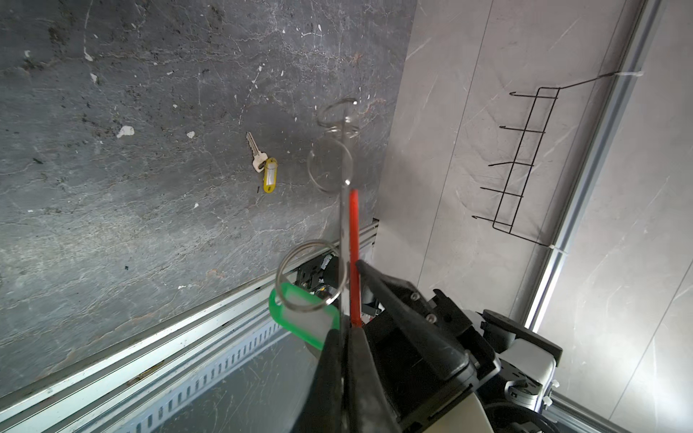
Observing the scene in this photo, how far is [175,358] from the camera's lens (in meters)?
0.297

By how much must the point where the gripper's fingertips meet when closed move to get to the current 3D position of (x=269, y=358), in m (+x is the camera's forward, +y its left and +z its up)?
(0.373, 0.147, -0.226)

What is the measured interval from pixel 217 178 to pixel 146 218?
7.8 centimetres

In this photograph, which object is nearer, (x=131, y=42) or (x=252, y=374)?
(x=131, y=42)

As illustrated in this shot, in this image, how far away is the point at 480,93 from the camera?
65.4 centimetres

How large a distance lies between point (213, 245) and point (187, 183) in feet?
0.273

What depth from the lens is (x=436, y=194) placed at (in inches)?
28.86

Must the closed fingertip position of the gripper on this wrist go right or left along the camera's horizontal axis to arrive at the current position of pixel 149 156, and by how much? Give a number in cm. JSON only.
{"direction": "left", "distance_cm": 17.9}

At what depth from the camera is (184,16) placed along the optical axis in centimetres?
21.6

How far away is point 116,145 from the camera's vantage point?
0.199 metres

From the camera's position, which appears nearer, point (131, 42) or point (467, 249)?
point (131, 42)

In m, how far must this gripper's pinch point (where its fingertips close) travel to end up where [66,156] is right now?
0.236

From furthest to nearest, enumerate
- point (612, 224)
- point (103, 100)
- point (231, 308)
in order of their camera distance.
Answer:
point (612, 224)
point (231, 308)
point (103, 100)

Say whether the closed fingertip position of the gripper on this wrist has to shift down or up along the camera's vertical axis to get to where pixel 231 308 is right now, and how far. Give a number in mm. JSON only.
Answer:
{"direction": "down", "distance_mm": 90}

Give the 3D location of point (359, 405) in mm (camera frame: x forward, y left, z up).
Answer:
(61, -3, -47)

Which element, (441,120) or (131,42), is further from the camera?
(441,120)

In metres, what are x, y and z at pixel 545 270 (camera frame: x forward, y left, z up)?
(0.599, -0.494, -0.152)

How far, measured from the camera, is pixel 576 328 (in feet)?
1.975

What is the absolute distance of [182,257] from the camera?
27.0cm

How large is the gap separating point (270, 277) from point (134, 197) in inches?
9.40

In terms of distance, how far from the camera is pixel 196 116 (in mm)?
246

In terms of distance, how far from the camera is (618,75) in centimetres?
50.4

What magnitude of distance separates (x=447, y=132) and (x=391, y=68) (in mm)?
239

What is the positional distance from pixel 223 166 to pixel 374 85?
400mm

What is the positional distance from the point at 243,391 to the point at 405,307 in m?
0.434

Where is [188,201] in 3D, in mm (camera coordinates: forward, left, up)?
(261, 170, 4)

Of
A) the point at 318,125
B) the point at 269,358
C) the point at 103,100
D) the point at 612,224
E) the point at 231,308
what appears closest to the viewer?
the point at 103,100
